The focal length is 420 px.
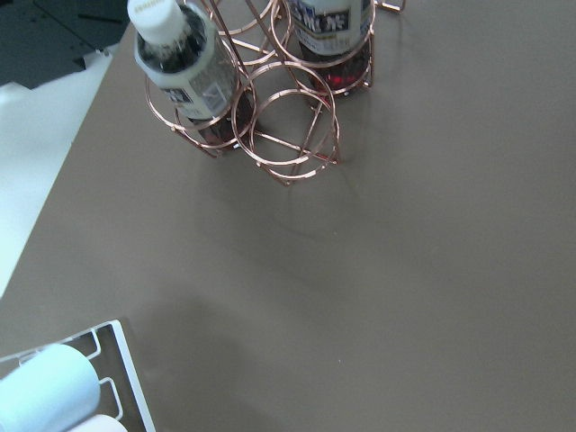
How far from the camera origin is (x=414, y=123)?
0.43 m

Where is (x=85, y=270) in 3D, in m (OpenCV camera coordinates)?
(-0.233, 0.060, 0.479)

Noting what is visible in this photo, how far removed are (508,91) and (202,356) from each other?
417 mm

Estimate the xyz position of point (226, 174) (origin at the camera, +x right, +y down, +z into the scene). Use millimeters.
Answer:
(-68, -49, 461)

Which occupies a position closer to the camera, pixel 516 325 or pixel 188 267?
pixel 516 325

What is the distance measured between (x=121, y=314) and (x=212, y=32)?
0.32m

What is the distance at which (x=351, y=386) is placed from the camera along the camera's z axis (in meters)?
0.42

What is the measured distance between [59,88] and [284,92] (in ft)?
1.24

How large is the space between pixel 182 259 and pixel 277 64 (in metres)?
0.23

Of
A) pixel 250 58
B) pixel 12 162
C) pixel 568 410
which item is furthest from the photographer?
pixel 12 162

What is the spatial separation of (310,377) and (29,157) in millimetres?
516

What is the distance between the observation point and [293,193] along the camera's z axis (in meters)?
0.45

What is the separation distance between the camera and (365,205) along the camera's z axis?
1.419ft

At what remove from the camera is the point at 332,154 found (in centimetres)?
44.0

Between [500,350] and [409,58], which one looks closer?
[500,350]

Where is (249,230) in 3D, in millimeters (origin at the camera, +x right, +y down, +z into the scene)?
(-42, 13, 451)

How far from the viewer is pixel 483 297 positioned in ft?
1.33

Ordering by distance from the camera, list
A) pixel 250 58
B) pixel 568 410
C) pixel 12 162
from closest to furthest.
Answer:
1. pixel 568 410
2. pixel 250 58
3. pixel 12 162

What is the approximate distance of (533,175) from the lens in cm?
40.7

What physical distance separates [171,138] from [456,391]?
1.305 feet

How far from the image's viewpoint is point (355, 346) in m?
0.42

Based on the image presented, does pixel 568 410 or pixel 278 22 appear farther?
pixel 278 22

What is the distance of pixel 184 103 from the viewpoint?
36.2cm
